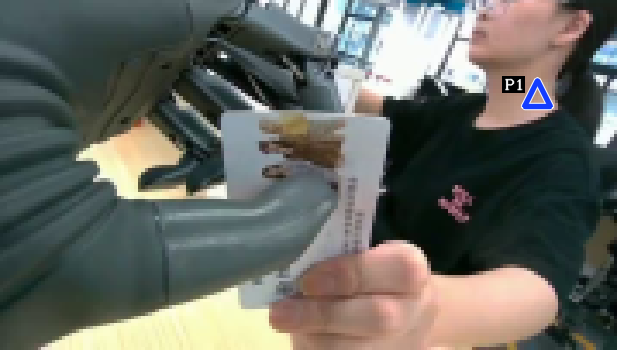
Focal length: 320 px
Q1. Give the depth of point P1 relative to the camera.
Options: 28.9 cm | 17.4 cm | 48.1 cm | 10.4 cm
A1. 48.1 cm

